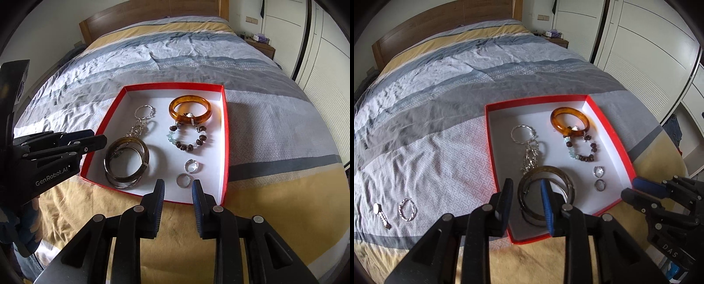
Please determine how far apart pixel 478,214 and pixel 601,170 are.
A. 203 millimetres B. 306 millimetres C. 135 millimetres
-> A
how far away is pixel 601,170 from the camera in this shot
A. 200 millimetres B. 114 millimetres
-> A
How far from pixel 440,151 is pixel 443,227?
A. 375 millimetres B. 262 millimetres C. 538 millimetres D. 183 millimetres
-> D
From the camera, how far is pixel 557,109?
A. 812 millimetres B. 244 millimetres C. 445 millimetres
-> B
